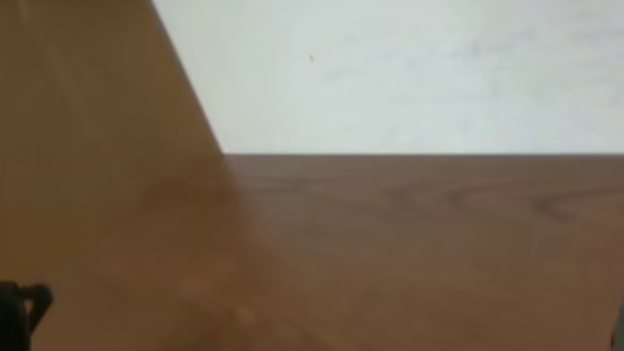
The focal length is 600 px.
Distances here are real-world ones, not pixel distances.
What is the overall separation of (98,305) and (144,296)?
0.077 m

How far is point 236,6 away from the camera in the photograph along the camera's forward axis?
0.948 meters

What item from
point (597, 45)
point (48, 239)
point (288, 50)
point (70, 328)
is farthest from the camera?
point (48, 239)

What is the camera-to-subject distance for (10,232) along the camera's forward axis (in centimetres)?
96.5

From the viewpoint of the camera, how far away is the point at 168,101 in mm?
1121

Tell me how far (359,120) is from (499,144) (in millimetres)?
224

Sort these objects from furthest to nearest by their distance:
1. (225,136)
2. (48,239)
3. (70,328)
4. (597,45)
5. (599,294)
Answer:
(225,136), (48,239), (70,328), (597,45), (599,294)

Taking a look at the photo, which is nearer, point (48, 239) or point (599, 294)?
point (599, 294)

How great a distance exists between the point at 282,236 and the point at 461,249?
0.254m

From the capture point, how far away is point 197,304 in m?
0.711

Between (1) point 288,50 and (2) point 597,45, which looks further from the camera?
(1) point 288,50

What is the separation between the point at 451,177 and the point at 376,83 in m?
0.180

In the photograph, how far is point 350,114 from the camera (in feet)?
2.945

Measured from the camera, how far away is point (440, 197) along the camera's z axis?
70.8 centimetres

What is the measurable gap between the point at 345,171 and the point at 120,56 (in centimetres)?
47.8

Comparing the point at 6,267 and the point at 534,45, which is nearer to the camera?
the point at 534,45

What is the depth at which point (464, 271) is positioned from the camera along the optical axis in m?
0.571

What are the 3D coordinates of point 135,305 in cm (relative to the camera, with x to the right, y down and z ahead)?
(-22.0, 16.1, 76.6)

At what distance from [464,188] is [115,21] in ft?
2.280

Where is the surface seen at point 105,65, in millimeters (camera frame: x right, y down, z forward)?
(-364, -196, 1043)

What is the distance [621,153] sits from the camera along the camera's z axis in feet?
2.093

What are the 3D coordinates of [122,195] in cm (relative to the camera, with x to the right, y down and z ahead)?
(-33.9, 3.4, 108.1)

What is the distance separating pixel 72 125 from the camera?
1.015m
